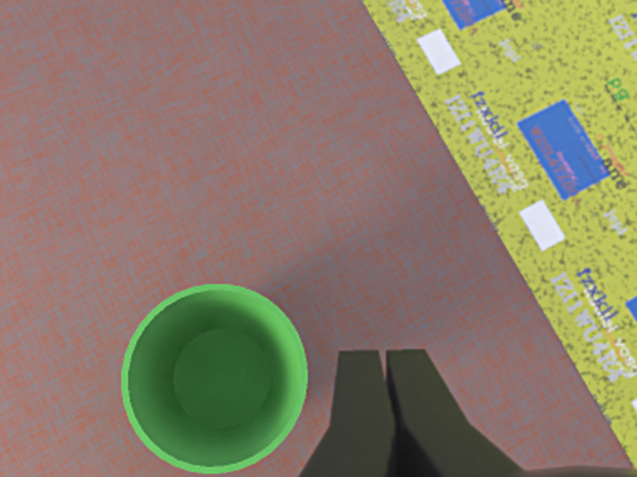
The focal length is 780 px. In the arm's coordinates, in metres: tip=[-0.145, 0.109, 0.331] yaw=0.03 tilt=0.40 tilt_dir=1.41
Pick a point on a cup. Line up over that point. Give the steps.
Cup: pixel (213, 378)
Spot straight below the gripper: (298, 391)
Offset right in the image ≈ -0.044 m
Offset up in the image ≈ 0.007 m
Image right, in the arm's axes = (cos(yaw), sin(yaw)) = (cos(0.03), sin(0.03)) = (1.000, 0.030)
Image up, in the arm's axes = (-sin(yaw), cos(yaw)) = (-0.030, 1.000)
Move = offset right × image right + offset up × image up = -0.044 × (1.000, 0.030) + 0.007 × (-0.030, 1.000) = (-0.044, 0.006) m
Target = tip + move = (-0.145, 0.109) + (-0.044, 0.006) = (-0.189, 0.115) m
Length of the move = √((-0.044)² + 0.006²) = 0.044 m
Lined up before the move (within 0.02 m)? 0.044 ≥ 0.02, so no
